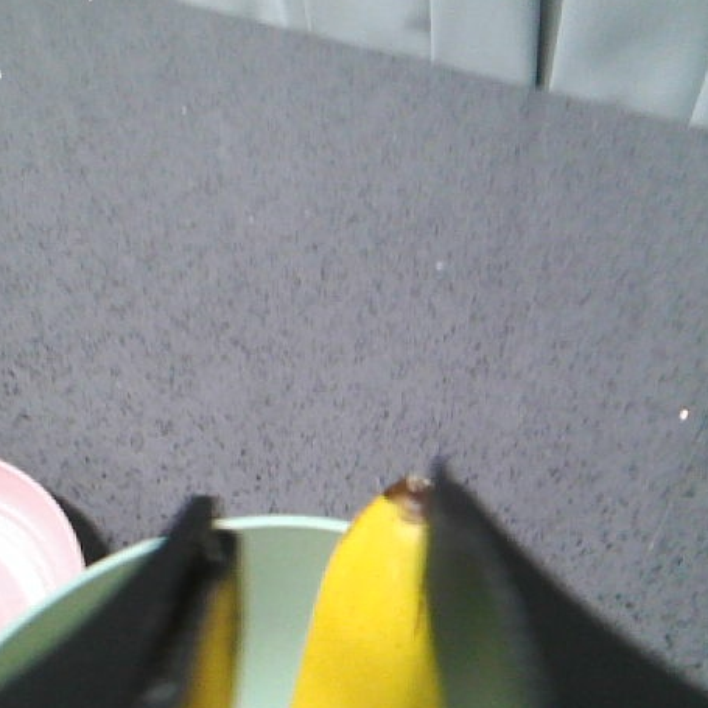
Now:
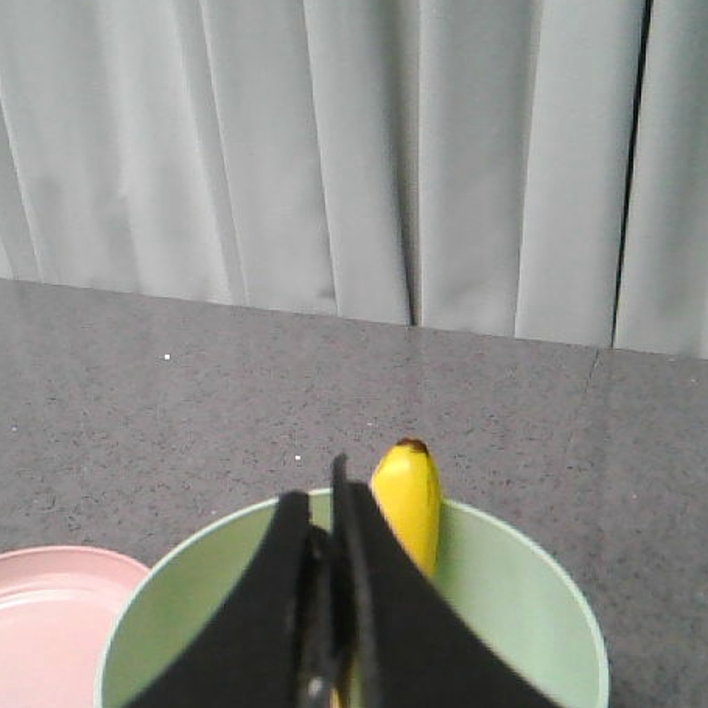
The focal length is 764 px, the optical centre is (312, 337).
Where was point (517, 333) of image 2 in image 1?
[696, 117]
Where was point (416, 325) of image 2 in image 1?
[541, 89]
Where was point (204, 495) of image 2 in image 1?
[186, 361]
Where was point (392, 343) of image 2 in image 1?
[501, 117]
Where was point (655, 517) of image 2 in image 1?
out of view
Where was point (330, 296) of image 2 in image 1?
[423, 27]
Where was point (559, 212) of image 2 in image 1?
out of view
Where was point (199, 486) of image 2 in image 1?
[184, 343]
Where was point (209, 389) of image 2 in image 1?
[229, 175]
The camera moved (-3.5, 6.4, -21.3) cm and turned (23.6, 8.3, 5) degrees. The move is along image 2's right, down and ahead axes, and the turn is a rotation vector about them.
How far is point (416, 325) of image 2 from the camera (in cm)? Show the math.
Same point in image 1: (541, 89)
Lens distortion: small
Corrected for the turn = (541, 89) rotated by (-23.6, -8.3, -5) degrees = (408, 402)
Shift in y = 402 - 325 = 77 px
Pixels from centre = 402 - 337 = 65 px
Depth = (focal length · move down - pixels from centre · move ahead) / shift = (764 · 6.4 - 65 · (-21.3)) / 77 = (4889.6 - (-1384.5)) / 77 = 6274.1 / 77 = 81.5 cm
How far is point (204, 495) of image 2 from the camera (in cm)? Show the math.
Same point in image 1: (186, 361)
Lens distortion: small
Corrected for the turn = (186, 361) rotated by (-23.6, -8.3, -5) degrees = (64, 726)
Shift in y = 726 - 495 = 231 px
Pixels from centre = 726 - 337 = 389 px
Depth = (focal length · move down - pixels from centre · move ahead) / shift = (764 · 6.4 - 389 · (-21.3)) / 231 = (4889.6 - (-8285.7)) / 231 = 13175.3 / 231 = 57.0 cm
